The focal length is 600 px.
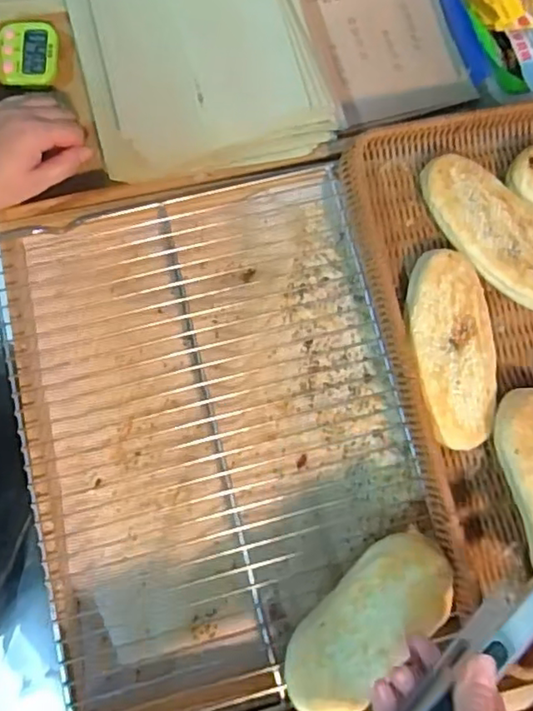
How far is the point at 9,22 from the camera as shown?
513mm

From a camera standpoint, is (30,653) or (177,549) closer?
(177,549)

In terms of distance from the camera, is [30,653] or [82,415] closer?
[82,415]

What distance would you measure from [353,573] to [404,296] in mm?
211

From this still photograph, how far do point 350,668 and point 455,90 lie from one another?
487 millimetres

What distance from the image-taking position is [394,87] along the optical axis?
56.4 centimetres

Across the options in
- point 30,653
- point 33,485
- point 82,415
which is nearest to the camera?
point 33,485

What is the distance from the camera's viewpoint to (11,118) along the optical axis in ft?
1.452

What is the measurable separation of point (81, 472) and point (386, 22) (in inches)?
19.76

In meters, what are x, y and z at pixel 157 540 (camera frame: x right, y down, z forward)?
(-0.092, 0.148, 0.516)

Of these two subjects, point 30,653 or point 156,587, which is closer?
point 156,587

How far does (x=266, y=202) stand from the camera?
524 millimetres

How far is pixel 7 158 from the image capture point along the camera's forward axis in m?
0.445

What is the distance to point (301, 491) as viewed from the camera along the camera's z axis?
541 millimetres

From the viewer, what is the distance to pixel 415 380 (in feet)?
1.530

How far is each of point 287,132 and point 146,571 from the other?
377mm

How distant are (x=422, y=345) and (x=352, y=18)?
0.330 metres

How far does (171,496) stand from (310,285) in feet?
0.721

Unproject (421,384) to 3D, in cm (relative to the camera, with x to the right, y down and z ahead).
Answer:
(11.2, 1.7, 46.7)

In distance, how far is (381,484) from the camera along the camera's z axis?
548mm

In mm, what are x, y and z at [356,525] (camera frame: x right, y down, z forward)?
(72, 138, 542)

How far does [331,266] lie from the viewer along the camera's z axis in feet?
1.824

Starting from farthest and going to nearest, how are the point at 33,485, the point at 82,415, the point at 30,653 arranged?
the point at 30,653 → the point at 82,415 → the point at 33,485
